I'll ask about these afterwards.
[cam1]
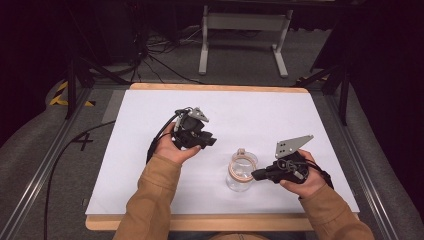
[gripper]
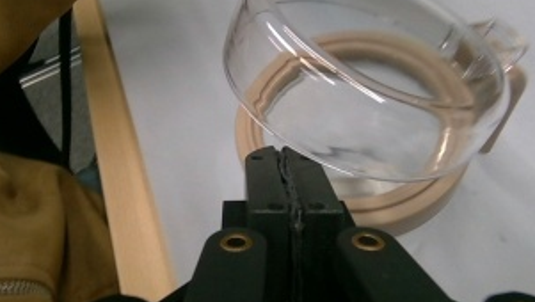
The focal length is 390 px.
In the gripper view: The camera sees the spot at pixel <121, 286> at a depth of 216 millimeters.
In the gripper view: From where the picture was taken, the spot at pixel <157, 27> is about 307 millimeters away.
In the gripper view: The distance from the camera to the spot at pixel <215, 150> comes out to 243 millimeters.
